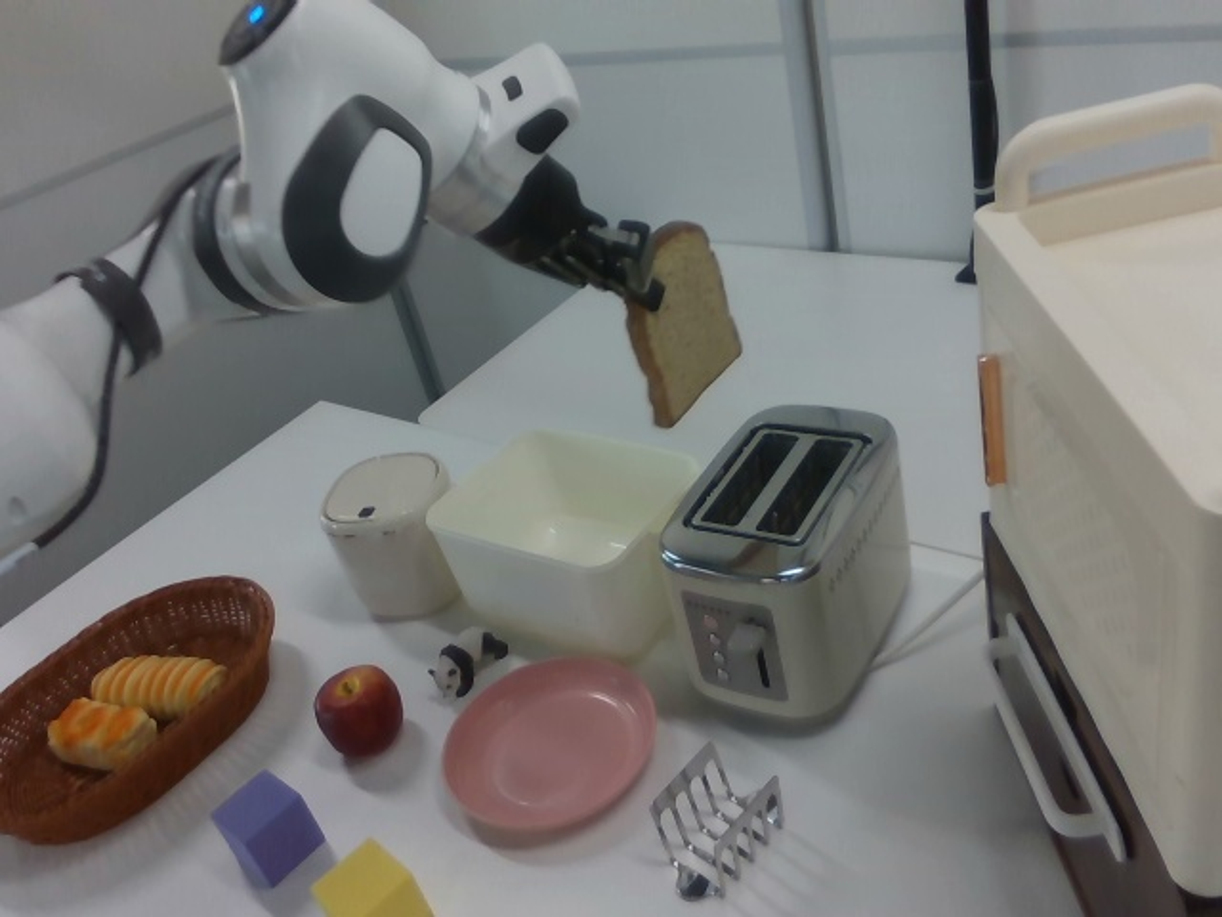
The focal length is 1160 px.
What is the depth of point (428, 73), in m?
0.676
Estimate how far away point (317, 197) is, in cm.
61.9
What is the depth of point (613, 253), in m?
0.833
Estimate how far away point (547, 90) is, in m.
0.705
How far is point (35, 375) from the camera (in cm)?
51.4
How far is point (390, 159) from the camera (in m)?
0.640
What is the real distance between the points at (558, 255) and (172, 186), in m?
0.261
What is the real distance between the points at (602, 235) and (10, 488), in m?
0.420
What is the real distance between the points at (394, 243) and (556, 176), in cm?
16.1
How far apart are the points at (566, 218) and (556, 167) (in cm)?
3.5
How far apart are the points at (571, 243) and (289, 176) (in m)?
0.232
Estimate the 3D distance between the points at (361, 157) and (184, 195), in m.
0.137
